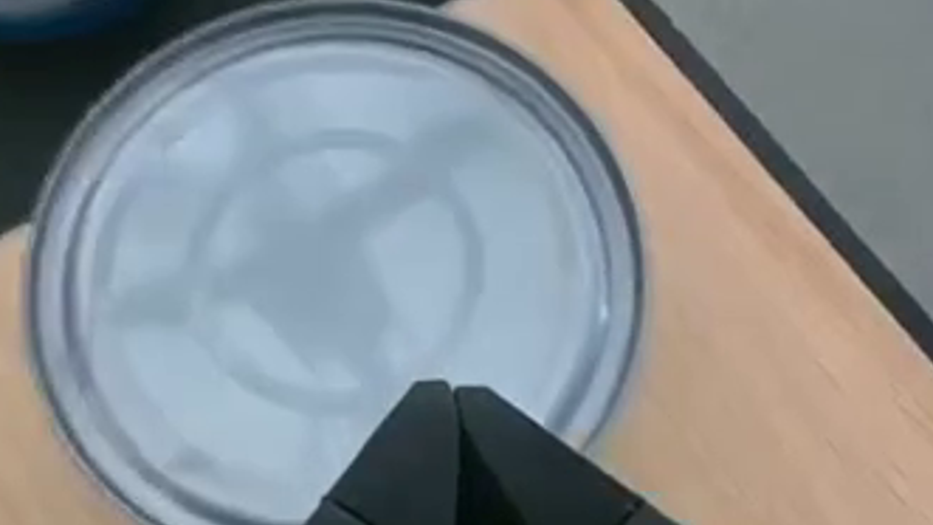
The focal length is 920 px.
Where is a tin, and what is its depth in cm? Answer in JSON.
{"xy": [336, 227], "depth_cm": 12.8}
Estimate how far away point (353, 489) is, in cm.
7.7
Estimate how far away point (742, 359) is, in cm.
15.0
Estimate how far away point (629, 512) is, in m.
0.074
